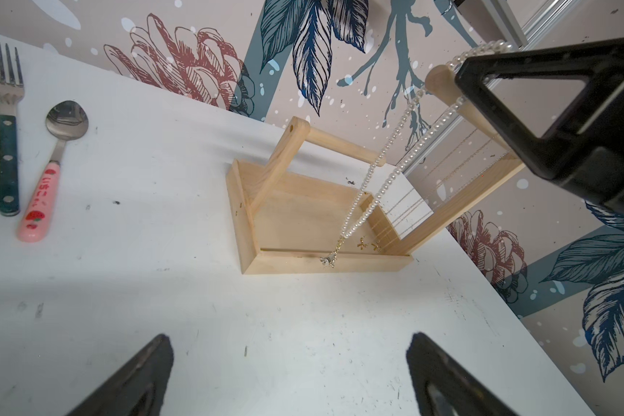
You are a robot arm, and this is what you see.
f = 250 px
In a selfie-style mirrored version of this photo, is the spoon near (65, 121) on the right side?
yes
Would the spoon near (65, 121) be right of centre in a horizontally flipped copy of this image?
yes
